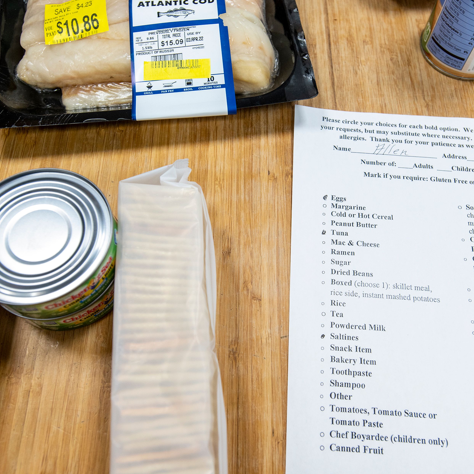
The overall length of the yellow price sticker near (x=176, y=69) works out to 6 centimeters.
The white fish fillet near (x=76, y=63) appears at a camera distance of 42 centimeters.
